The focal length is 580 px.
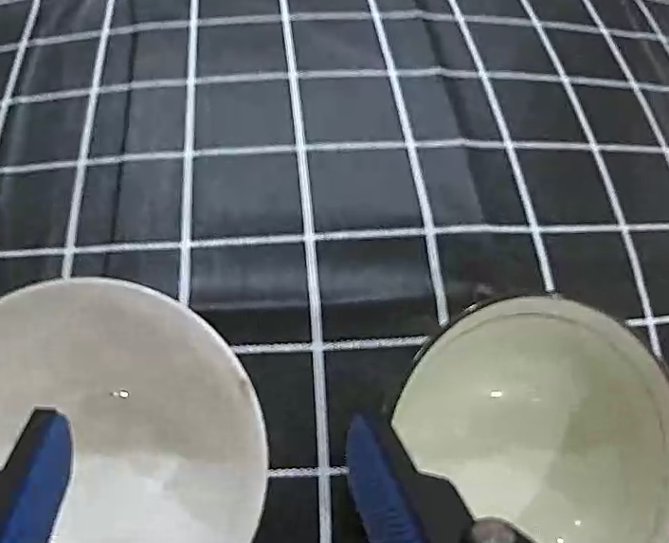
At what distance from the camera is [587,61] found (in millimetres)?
308

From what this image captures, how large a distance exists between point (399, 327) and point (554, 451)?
0.078 metres

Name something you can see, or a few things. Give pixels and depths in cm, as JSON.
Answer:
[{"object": "plain white bowl", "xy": [113, 415], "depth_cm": 18.7}, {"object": "black checked tablecloth", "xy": [302, 159], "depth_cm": 25.7}]

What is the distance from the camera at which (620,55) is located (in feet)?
1.030

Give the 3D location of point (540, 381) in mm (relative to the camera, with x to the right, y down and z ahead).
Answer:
(73, 37, 191)

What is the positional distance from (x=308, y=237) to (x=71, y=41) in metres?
0.183

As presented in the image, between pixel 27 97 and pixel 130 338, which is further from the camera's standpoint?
pixel 27 97

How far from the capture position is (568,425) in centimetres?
19.6

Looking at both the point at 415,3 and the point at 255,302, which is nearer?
the point at 255,302

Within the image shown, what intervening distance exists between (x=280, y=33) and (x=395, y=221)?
0.419ft

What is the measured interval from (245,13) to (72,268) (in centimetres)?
17.4

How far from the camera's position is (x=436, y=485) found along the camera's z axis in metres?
0.095

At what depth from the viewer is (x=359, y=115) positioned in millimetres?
271

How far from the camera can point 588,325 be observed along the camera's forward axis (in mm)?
176

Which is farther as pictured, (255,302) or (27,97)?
(27,97)

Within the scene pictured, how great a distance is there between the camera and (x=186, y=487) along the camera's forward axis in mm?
188

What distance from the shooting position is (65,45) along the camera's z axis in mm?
283

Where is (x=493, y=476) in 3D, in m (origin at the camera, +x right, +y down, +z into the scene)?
(0.060, 0.073, 0.197)
